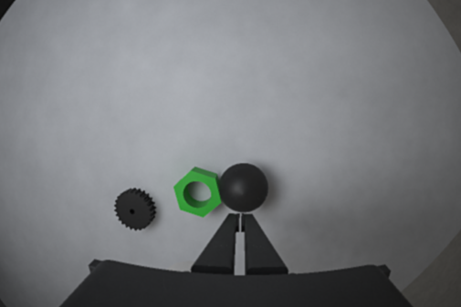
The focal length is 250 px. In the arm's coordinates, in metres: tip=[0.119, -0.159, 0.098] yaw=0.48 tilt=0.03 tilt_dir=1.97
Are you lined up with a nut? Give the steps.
Nut: at (193, 203)
Where the gripper would land: (240, 201)
Gap right in the image: about -0.043 m
Gap up in the image: about -0.014 m
Image right, in the arm's axes = (cos(yaw), sin(yaw)) = (cos(0.48), sin(0.48)) = (0.887, 0.462)
Image up, in the arm's axes = (-sin(yaw), cos(yaw)) = (-0.462, 0.887)
Move = gap right * image right + gap up * image up = -0.043 * (0.887, 0.462) + (-0.014) * (-0.462, 0.887) = (-0.032, -0.032) m
New position = tip + move = (0.119, -0.159) + (-0.032, -0.032) = (0.087, -0.191) m
Length of the move = sqrt((-0.032)^2 + (-0.032)^2) = 0.045 m
Lined up (within 0.02 m)? 0.045 >= 0.02, so no
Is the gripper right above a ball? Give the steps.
Ball: at (243, 188)
Where the gripper would land: (240, 201)
Gap right in the image: about 0.002 m
Gap up in the image: about 0.012 m
Image right, in the arm's axes = (cos(yaw), sin(yaw)) = (cos(0.48), sin(0.48)) = (0.887, 0.462)
Image up, in the arm's axes = (-sin(yaw), cos(yaw)) = (-0.462, 0.887)
Move = gap right * image right + gap up * image up = 0.002 * (0.887, 0.462) + 0.012 * (-0.462, 0.887) = (-0.004, 0.012) m
New position = tip + move = (0.119, -0.159) + (-0.004, 0.012) = (0.115, -0.147) m
Length of the move = sqrt((-0.004)^2 + 0.012^2) = 0.013 m
Lined up (within 0.02 m)? 0.013 < 0.02, so yes
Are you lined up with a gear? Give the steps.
Gear: at (135, 209)
Where the gripper would land: (240, 201)
Gap right in the image: about -0.101 m
Gap up in the image: about -0.023 m
Image right, in the arm's axes = (cos(yaw), sin(yaw)) = (cos(0.48), sin(0.48)) = (0.887, 0.462)
Image up, in the arm's axes = (-sin(yaw), cos(yaw)) = (-0.462, 0.887)
Move = gap right * image right + gap up * image up = -0.101 * (0.887, 0.462) + (-0.023) * (-0.462, 0.887) = (-0.079, -0.067) m
New position = tip + move = (0.119, -0.159) + (-0.079, -0.067) = (0.040, -0.226) m
Length of the move = sqrt((-0.079)^2 + (-0.067)^2) = 0.104 m
Lined up (within 0.02 m)? 0.104 >= 0.02, so no
